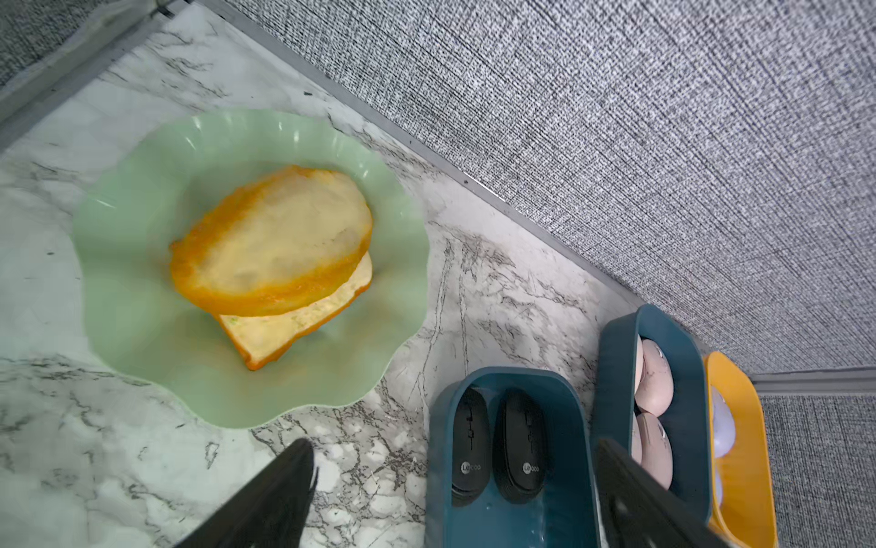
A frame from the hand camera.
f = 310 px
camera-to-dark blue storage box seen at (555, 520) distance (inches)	12
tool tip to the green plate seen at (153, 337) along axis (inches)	4
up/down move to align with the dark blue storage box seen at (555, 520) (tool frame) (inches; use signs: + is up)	-10
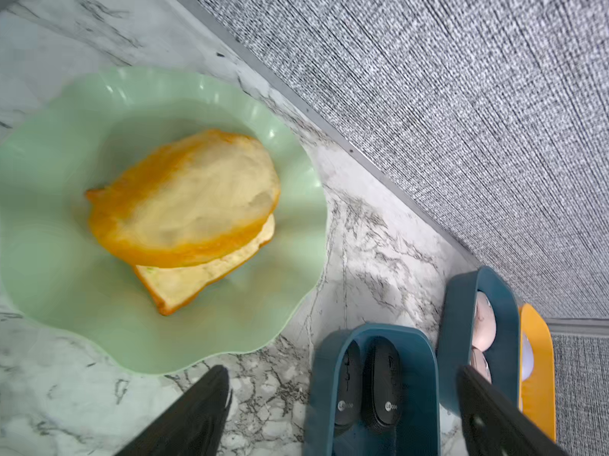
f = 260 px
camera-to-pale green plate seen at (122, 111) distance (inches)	8
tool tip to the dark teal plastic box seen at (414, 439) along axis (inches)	4
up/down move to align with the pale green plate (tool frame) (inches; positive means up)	+3
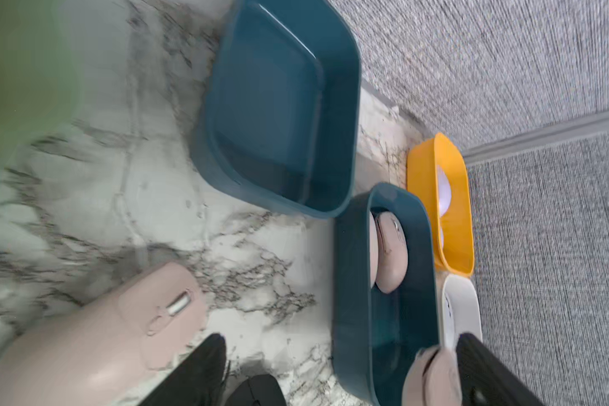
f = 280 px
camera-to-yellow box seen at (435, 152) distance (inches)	19
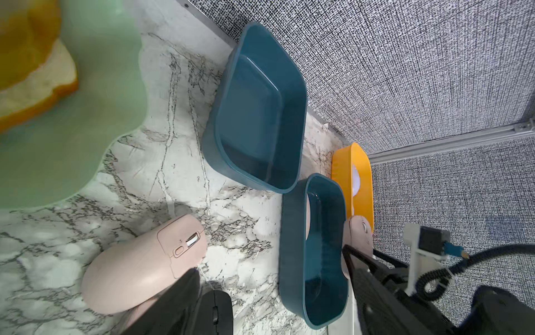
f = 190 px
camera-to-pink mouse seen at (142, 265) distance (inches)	7
